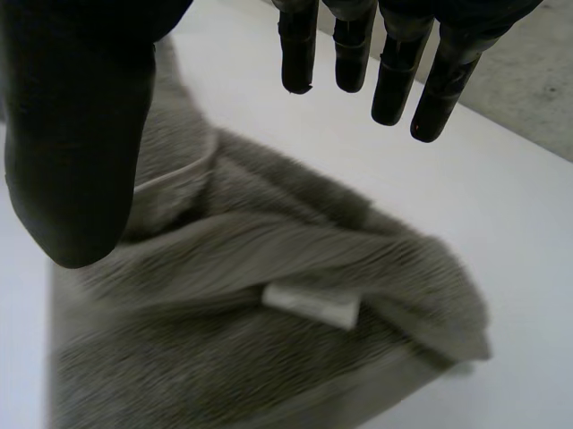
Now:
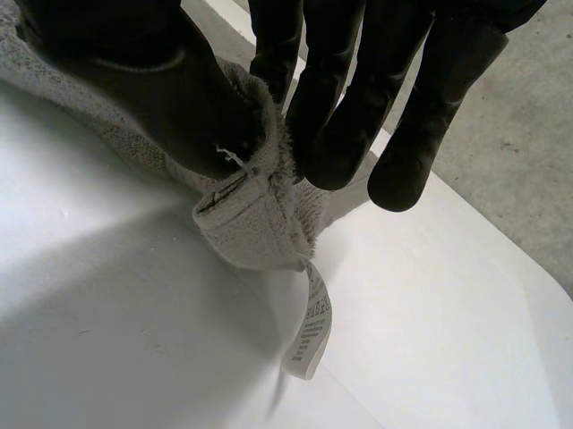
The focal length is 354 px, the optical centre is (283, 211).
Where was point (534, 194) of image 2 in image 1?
out of view
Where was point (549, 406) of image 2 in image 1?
out of view
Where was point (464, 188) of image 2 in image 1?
out of view
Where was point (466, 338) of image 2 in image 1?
out of view
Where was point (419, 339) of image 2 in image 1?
out of view
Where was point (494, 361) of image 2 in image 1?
out of view
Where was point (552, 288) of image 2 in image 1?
out of view
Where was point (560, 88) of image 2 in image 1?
out of view
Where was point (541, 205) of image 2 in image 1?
out of view
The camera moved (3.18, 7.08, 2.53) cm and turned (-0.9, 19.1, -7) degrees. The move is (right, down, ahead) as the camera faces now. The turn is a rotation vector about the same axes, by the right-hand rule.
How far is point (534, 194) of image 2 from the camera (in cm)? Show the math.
In image 1: out of view, so can't triangulate
Estimated depth: about 57.0 cm
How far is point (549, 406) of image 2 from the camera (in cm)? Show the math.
In image 1: out of view, so can't triangulate
Estimated depth: about 25.8 cm
